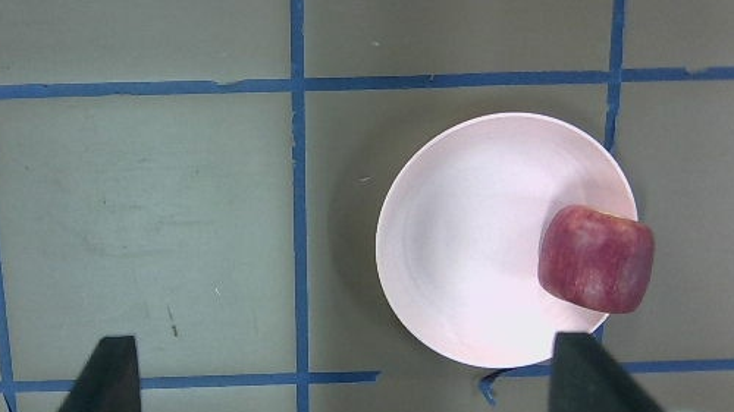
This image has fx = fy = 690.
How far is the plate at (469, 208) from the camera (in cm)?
52.8
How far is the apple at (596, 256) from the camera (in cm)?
47.9
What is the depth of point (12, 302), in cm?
54.5
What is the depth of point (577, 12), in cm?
51.0
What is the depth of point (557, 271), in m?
0.487
